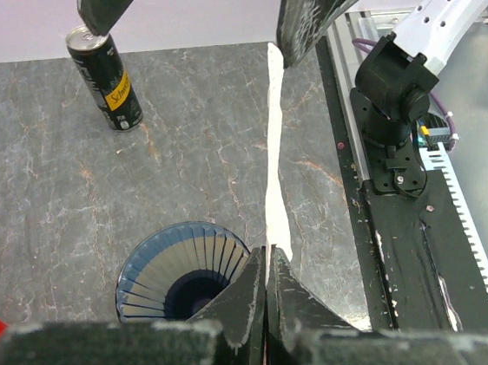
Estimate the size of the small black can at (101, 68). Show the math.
Real span ≈ 14.7 cm
Edge pixels: (81, 26), (131, 127)
Apparent span = √((131 - 81)² + (127 - 26)²) = 113 px
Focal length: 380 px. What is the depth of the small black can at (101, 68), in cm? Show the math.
Depth = focal length · real span / apparent span = 380 · 14.7 / 113 = 49.4 cm
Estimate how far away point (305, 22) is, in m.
0.119
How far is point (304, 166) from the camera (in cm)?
53.9
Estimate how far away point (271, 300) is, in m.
0.092
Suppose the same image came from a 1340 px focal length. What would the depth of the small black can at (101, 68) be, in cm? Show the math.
Depth = focal length · real span / apparent span = 1340 · 14.7 / 113 = 174.3 cm
